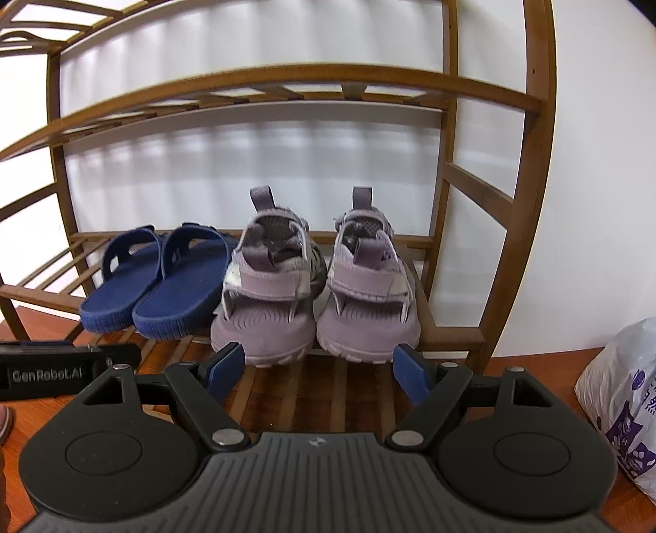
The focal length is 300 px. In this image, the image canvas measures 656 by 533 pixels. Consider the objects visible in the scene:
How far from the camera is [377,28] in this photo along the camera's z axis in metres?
0.295

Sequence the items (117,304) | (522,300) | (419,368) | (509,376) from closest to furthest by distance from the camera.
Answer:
1. (509,376)
2. (419,368)
3. (117,304)
4. (522,300)

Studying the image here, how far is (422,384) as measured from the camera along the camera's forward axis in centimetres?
9.8

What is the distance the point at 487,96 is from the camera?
0.138 m

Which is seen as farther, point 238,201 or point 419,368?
point 238,201

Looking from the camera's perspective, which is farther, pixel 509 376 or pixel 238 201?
pixel 238 201

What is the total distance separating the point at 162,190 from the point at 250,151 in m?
0.164

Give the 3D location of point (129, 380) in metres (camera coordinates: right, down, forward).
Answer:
(-0.055, 0.031, 0.072)

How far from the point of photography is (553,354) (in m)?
0.520

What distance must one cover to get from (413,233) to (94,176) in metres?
0.558

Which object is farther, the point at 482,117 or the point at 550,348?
the point at 550,348

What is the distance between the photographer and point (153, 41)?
1.011 feet

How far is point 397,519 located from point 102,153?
58.9cm

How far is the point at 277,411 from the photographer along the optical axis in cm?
42.2

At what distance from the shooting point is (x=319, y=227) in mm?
441

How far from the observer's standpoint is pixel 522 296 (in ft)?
1.532

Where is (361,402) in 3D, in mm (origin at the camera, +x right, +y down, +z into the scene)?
(64, 196, 431)

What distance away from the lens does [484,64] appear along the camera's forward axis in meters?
0.296

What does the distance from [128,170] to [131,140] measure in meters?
0.052

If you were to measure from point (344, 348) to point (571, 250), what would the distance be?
499 mm

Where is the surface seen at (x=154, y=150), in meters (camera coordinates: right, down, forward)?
(-0.259, -0.193, 0.398)

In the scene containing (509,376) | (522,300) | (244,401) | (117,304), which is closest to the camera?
(509,376)

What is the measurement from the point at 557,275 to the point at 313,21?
578 mm
